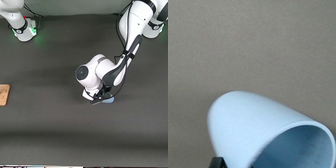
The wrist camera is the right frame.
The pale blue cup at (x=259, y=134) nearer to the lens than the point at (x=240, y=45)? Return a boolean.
true
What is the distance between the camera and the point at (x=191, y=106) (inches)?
10.8 inches
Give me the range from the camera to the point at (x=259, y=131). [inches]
5.5 inches
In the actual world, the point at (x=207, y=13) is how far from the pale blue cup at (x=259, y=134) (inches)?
7.4 inches
